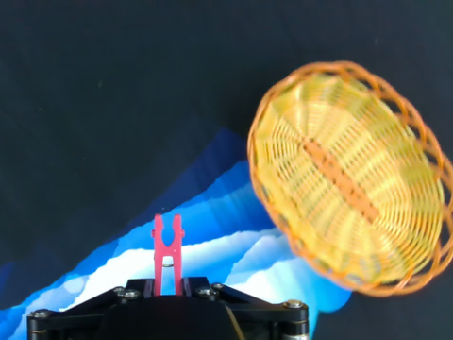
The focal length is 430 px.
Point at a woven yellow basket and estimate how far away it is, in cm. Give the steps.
Position in the image: (354, 180)
Edge pixels: (288, 76), (423, 286)
Apparent size = sqrt((423 - 288)**2 + (286 - 76)**2) = 250 px
True size ~ 21.7 cm
Depth = focal length * true size / apparent size = 430 * 21.7 / 250 = 37.3 cm
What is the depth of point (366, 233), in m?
0.40
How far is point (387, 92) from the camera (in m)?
0.35
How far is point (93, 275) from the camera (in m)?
0.40
